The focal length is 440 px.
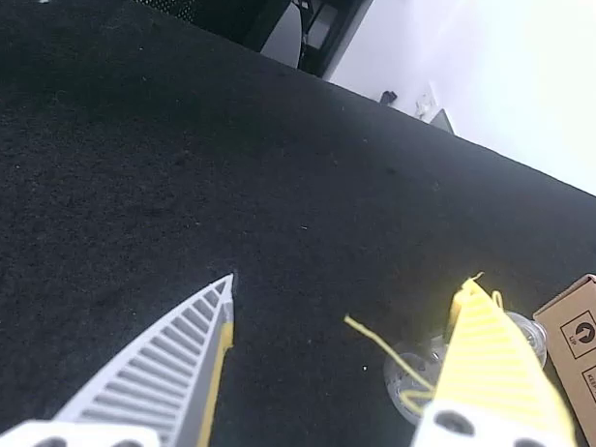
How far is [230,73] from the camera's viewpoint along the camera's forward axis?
0.351 metres

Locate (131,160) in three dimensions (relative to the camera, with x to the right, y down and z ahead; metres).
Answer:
(-0.095, -0.036, 0.248)

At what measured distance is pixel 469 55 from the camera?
1377 mm

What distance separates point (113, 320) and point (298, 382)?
88 mm

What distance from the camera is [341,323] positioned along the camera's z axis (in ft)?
0.788

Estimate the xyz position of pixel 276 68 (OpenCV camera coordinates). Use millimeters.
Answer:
(-19, -139, 390)

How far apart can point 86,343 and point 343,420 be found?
118mm

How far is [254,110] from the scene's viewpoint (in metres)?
0.332

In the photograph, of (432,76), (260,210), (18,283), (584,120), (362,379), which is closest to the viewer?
(18,283)

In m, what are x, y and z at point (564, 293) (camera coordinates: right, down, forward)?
(0.176, 0.046, 0.296)

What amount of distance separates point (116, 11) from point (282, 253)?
9.47 inches

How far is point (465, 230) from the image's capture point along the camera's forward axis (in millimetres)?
354

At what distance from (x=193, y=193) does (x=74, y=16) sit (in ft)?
0.570

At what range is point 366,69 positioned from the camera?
5.795 ft

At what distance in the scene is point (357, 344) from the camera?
23.6cm

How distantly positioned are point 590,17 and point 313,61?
108.0 cm

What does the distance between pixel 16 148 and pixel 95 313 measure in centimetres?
10.2

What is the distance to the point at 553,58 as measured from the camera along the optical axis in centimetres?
103.8

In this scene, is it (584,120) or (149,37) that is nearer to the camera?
(149,37)

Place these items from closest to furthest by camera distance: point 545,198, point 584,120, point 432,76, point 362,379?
1. point 362,379
2. point 545,198
3. point 584,120
4. point 432,76

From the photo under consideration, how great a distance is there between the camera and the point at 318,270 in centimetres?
25.8

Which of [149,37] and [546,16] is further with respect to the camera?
[546,16]

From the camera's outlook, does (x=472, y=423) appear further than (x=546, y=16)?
No
